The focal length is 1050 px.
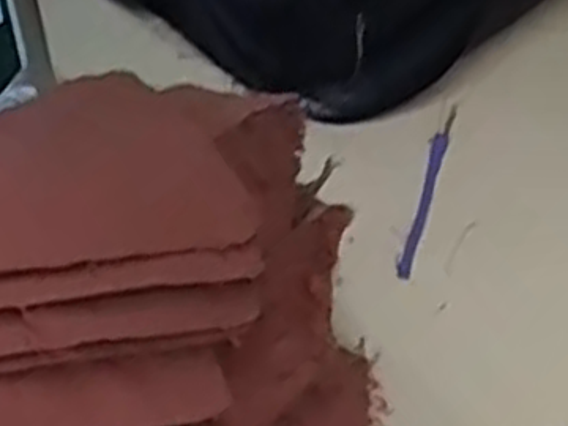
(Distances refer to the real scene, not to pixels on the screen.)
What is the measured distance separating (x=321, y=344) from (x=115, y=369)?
71 mm

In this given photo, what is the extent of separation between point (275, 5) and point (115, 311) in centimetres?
23.4

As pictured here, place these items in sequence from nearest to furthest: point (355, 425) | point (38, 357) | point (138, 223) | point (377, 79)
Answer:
point (38, 357), point (138, 223), point (355, 425), point (377, 79)

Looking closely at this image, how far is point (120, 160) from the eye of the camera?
0.295m

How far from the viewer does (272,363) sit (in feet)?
0.989

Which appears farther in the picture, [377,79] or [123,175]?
[377,79]

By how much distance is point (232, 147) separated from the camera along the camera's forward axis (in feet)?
1.014

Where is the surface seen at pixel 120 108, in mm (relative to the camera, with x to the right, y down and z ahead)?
(-51, -33, 328)

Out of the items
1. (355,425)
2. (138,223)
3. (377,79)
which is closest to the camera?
(138,223)

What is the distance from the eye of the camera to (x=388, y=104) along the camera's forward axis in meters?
0.463

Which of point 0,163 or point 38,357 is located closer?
point 38,357

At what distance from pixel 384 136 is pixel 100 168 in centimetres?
18.6

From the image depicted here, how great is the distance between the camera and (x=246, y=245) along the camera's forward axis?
0.943 feet

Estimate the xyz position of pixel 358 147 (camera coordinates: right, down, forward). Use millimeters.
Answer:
(32, -28, 443)

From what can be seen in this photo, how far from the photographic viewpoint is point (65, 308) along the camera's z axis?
255 mm

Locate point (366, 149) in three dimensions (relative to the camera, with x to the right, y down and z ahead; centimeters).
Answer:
(3.5, -2.7, 44.4)

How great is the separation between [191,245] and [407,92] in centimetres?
21.2

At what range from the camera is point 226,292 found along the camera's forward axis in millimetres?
280

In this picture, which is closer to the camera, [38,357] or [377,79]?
[38,357]

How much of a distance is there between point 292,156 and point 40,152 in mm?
75

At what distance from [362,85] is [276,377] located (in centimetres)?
18.5

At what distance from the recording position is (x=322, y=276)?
0.307m

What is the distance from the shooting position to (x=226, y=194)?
11.66 inches
